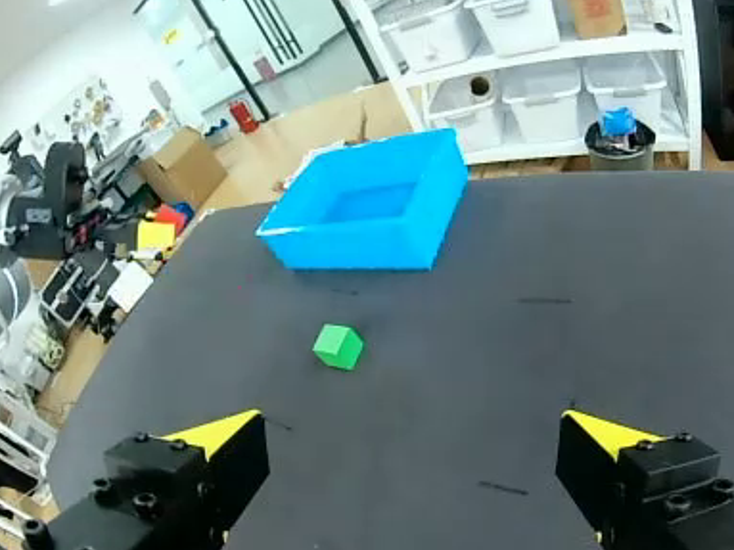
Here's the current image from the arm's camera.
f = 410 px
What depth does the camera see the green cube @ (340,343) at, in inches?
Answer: 14.0 inches.
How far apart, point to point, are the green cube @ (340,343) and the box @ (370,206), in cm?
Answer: roughly 24.2 centimetres
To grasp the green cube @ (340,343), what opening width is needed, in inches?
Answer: It's about 1.8 inches across.
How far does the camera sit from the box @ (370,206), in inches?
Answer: Roughly 21.2 inches.
